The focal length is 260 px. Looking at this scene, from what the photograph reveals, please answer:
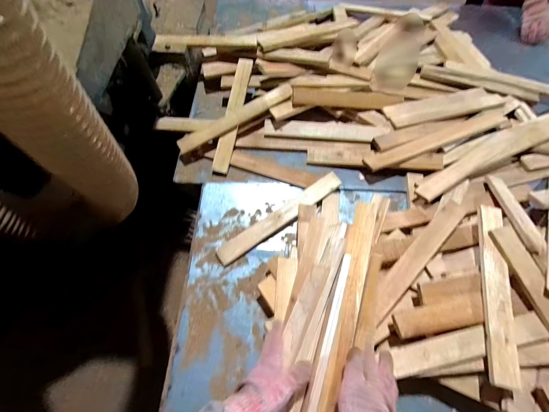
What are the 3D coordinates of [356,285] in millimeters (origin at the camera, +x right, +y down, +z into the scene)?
(174, 168, 559)

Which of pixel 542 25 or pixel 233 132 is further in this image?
pixel 542 25

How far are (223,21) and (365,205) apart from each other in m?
1.003

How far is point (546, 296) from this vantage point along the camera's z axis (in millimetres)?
549

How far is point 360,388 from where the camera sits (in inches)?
16.06

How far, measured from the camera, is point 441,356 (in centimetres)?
54.2

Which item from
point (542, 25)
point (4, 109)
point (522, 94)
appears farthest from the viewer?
point (542, 25)

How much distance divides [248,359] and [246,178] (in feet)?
1.609

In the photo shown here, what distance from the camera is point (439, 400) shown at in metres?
0.593

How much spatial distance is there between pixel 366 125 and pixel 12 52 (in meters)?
0.848

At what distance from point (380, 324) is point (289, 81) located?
75.2cm

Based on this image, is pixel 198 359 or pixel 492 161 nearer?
pixel 198 359

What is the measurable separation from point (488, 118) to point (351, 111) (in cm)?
46.8

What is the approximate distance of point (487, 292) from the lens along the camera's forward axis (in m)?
0.570

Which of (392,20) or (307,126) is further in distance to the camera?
(392,20)

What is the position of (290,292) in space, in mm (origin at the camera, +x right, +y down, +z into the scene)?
(37, 195, 592)

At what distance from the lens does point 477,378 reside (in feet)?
1.808

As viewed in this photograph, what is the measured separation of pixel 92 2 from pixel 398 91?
2.994 feet

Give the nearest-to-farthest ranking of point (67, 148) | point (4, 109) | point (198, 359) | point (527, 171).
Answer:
1. point (4, 109)
2. point (67, 148)
3. point (198, 359)
4. point (527, 171)

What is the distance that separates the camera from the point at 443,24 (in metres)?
1.135

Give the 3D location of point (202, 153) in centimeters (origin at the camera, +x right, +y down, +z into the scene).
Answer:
(-22.9, -16.6, 84.3)

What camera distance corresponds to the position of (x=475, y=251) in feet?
2.136

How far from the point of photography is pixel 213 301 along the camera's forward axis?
68.6 cm
